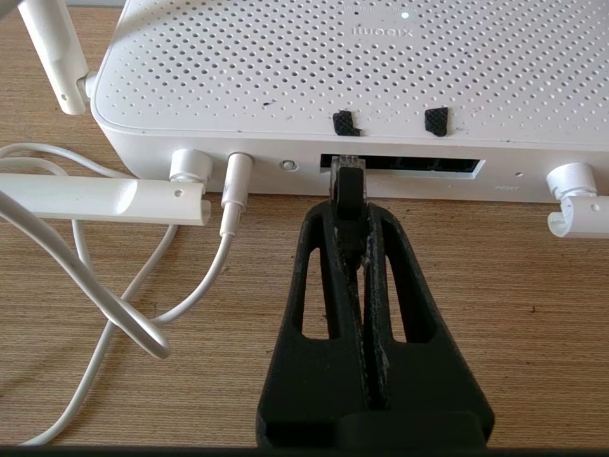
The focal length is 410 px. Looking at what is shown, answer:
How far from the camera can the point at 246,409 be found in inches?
5.49

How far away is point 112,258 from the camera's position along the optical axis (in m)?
0.168

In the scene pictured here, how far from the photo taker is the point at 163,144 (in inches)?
5.88

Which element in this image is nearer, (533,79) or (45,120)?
(533,79)

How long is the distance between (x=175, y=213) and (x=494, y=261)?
12.5cm

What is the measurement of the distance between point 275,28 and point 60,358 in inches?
5.93

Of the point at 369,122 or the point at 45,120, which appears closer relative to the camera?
the point at 369,122

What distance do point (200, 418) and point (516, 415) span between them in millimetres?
107

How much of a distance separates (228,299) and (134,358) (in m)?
0.040

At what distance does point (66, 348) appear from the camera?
0.151 meters

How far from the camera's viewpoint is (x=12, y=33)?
0.771 feet

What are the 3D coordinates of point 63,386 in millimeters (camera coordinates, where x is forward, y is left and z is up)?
(145, 86, -56)

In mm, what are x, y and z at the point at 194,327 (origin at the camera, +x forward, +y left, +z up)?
(154, 41, -37)

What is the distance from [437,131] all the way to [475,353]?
3.18 inches

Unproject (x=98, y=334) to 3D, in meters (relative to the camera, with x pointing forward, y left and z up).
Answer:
(0.154, 0.077, -0.040)

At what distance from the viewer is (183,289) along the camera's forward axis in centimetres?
16.2

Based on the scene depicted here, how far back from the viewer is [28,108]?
0.670 ft

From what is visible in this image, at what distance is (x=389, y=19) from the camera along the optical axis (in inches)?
6.59

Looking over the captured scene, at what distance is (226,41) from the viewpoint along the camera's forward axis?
163 millimetres

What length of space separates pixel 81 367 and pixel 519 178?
0.585 feet
